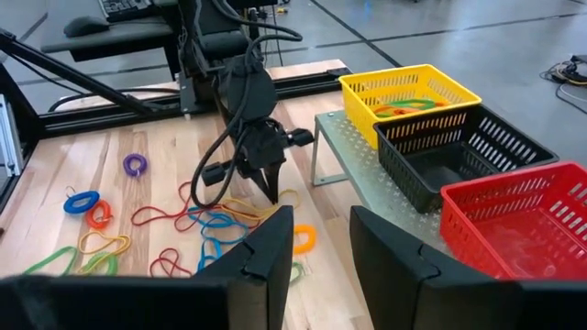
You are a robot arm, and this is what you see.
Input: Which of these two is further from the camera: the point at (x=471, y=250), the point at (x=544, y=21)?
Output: point at (x=544, y=21)
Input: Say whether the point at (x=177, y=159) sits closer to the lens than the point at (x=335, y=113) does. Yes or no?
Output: no
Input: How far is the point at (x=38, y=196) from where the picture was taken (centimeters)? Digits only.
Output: 51.2
